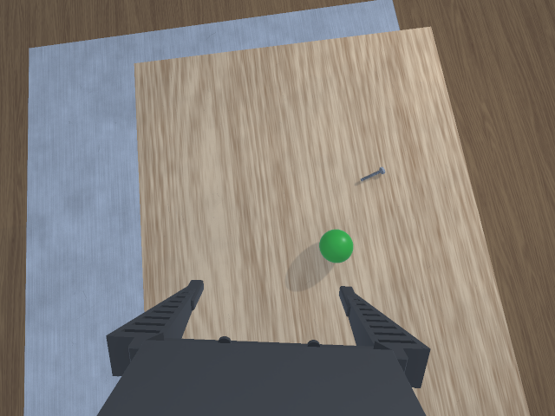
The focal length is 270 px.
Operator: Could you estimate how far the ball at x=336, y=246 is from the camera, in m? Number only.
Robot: 0.300
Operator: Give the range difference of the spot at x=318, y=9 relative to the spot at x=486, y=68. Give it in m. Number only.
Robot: -0.822
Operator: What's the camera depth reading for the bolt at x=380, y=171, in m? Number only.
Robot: 0.348
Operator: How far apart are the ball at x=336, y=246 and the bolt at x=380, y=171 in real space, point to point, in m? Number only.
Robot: 0.123
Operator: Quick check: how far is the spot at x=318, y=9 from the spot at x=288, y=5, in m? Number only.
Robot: 1.124
